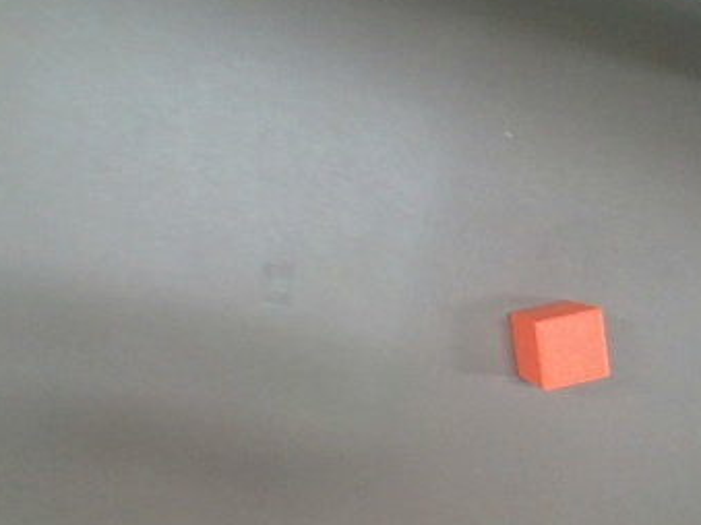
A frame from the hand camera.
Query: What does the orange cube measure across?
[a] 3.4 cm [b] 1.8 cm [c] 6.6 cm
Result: [c] 6.6 cm
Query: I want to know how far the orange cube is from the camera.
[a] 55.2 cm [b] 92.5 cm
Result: [a] 55.2 cm
